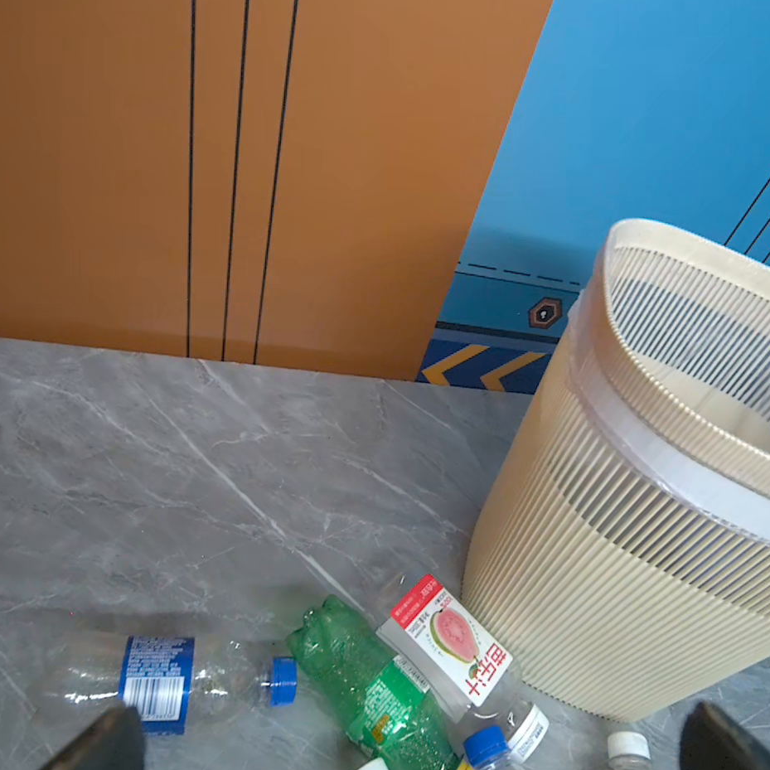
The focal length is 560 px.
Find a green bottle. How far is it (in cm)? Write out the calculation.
Location: (386, 706)
Edges: (351, 739), (420, 681)
Span in the image = √((420 - 351)² + (739 - 681)²) = 90 px
Actual span ≈ 6.0 cm
Distance = focal length × actual span / span in the image = 560 × 6.0 / 90 = 37.3 cm
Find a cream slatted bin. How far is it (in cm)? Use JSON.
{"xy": [745, 475], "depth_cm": 27.2}
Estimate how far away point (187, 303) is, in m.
0.59
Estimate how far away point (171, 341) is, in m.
0.62
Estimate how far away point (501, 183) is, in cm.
56.4
